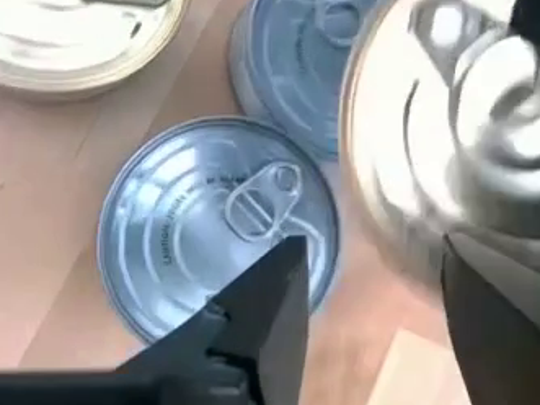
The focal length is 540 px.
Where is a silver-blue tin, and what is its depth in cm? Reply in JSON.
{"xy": [221, 190], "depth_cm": 18.8}
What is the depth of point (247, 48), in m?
0.20
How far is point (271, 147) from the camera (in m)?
0.20
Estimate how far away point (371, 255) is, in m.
0.25
